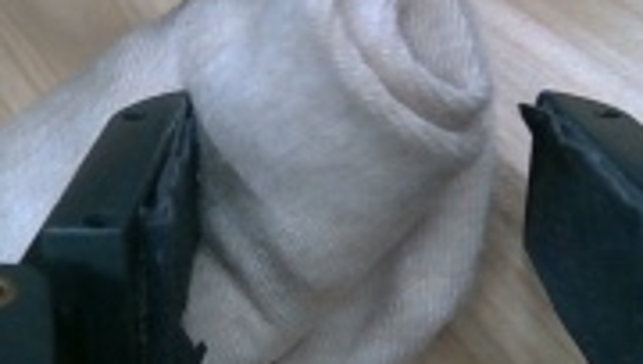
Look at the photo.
**From the camera, how far is pixel (x=137, y=212)?**
6.6 cm.

**What's the depth of pixel (x=391, y=308) in this frame?**
9.3 cm.

**Is the gap between the camera and pixel (x=301, y=51) smaller than 10 cm? Return a boolean.**
True

**distance camera pixel (x=555, y=30)**
12.1 cm.

**distance camera pixel (x=69, y=33)**
14.6 cm.

**What's the length of the vector from pixel (x=301, y=51) to pixel (x=373, y=262)?**
2.6 cm.

**Estimate depth: pixel (x=401, y=105).**
7.5 cm.

**Distance of pixel (x=373, y=262) from camera < 5 cm? Return a boolean.**
False

